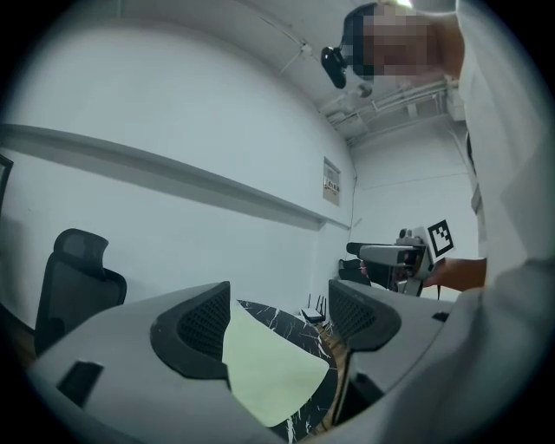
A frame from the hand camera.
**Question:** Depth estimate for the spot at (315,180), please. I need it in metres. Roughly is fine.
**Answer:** Around 1.29 metres.

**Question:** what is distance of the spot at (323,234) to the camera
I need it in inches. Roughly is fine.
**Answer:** Around 58 inches.

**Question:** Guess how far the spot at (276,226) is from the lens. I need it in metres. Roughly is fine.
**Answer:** Around 1.13 metres.

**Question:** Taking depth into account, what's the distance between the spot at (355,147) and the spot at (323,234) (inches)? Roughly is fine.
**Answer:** Around 72 inches.

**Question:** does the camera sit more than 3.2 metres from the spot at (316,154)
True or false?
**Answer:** False.

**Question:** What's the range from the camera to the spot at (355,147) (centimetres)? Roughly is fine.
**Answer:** Around 202 centimetres.

